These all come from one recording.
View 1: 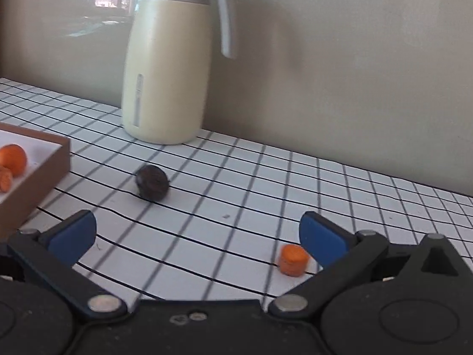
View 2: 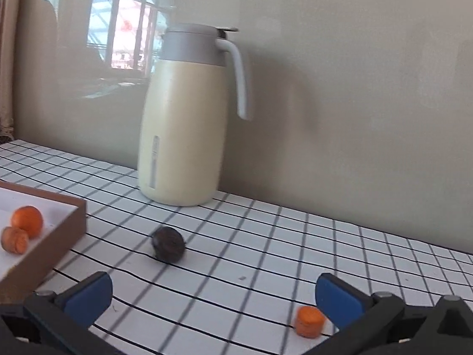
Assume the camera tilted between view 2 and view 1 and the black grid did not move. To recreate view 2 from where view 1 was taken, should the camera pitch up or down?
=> Up
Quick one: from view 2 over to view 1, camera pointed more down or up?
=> Down
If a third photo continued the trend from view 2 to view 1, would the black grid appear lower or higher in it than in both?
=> Higher
